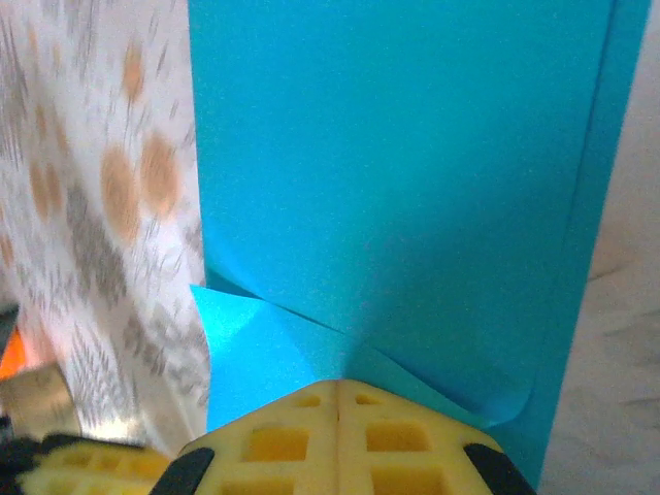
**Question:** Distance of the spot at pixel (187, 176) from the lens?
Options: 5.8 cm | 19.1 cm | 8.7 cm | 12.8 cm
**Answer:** 12.8 cm

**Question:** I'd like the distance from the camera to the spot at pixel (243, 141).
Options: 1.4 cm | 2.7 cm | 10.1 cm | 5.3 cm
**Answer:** 10.1 cm

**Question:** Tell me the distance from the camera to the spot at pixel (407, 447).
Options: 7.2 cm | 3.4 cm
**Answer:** 7.2 cm

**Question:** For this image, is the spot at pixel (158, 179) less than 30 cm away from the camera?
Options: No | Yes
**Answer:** Yes

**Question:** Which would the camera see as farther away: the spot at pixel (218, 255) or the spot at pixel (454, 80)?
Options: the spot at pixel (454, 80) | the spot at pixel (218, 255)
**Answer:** the spot at pixel (218, 255)

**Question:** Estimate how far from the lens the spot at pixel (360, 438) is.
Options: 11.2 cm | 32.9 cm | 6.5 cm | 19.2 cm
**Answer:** 6.5 cm

